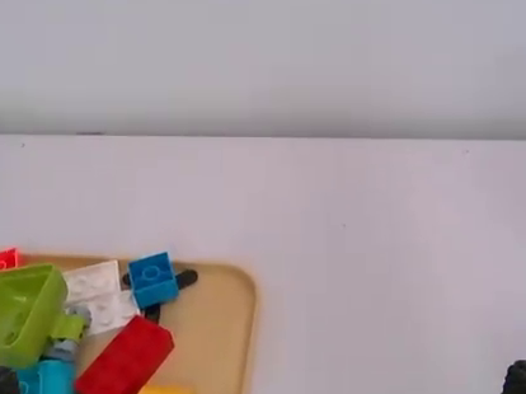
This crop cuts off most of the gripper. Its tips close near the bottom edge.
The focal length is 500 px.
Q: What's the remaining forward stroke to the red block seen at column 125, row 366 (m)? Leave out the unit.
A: 0.177
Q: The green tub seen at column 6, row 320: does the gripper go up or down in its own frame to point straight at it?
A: down
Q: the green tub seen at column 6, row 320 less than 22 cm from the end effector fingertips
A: No.
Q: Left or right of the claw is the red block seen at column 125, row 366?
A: left
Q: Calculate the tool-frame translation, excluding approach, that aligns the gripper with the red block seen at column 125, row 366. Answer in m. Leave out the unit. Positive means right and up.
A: (-0.089, -0.161)
